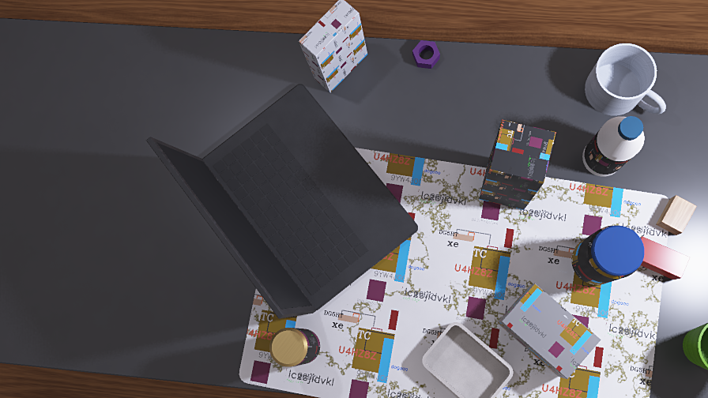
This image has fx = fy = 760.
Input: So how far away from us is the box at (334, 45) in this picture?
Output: Approx. 1106 millimetres.
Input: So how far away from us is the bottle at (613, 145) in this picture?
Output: Approx. 1045 millimetres.
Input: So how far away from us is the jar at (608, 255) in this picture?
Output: Approx. 1009 millimetres.
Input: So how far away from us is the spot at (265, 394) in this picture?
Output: Approx. 1794 millimetres.
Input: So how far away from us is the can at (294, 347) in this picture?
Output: Approx. 1039 millimetres.
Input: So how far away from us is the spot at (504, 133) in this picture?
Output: Approx. 986 millimetres.
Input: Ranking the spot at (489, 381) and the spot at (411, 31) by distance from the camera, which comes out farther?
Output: The spot at (411, 31).
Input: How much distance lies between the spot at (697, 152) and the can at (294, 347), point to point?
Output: Approx. 679 millimetres.
